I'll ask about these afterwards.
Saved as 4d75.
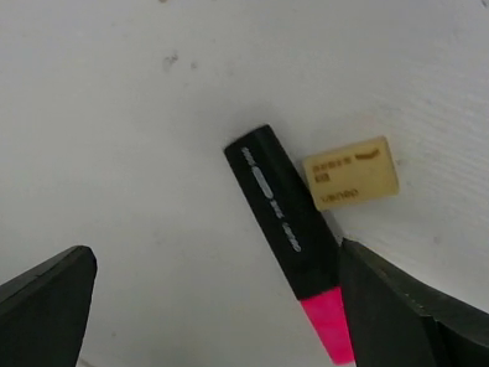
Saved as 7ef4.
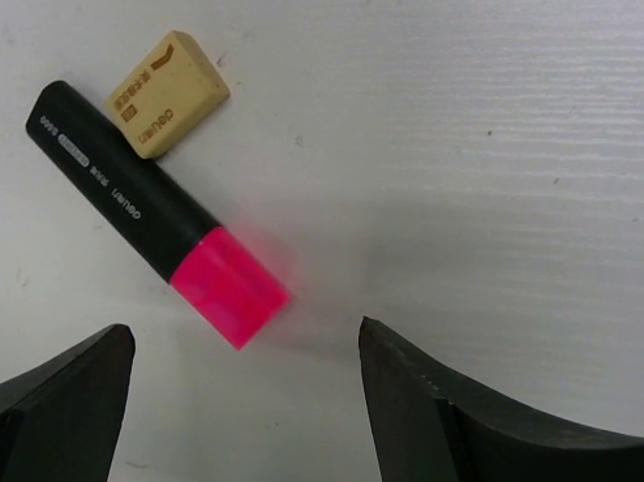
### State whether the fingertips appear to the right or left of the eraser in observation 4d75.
left

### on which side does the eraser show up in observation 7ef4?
left

